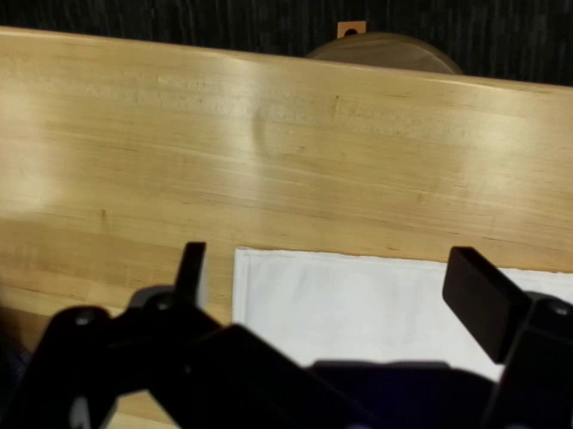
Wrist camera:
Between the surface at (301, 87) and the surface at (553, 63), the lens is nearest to the surface at (301, 87).
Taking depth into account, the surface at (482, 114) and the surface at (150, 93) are 11 inches apart.
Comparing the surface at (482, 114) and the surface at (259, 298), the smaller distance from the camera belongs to the surface at (482, 114).
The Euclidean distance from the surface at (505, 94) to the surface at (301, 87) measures 6 inches.
